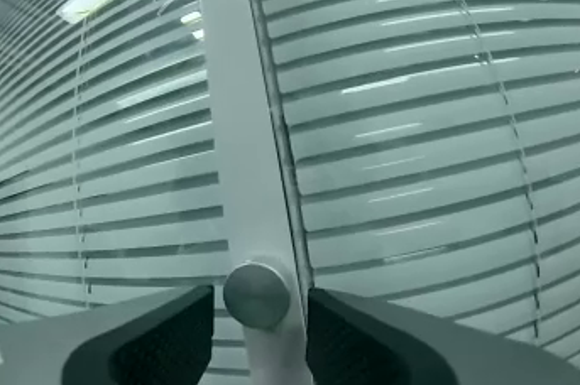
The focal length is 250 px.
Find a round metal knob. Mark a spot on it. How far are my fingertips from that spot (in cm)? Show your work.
Where the fingertips would meet: pixel (249, 291), depth ≈ 10.7 cm
Round metal knob: pixel (257, 296), depth ≈ 10.5 cm
Forward = object depth − fingertip depth = 10.5 − 10.7 = -0.2 cm
Right of the fingertips ≈ 0.4 cm
Down from the fingertips ≈ 0.1 cm
Total distance = √(forward² + right² + down²) = √((-0.2)² + 0.4² + 0.1²) = 0.5 cm
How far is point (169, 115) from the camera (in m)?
0.18
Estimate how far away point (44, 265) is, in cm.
20.6
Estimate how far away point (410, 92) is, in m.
0.14
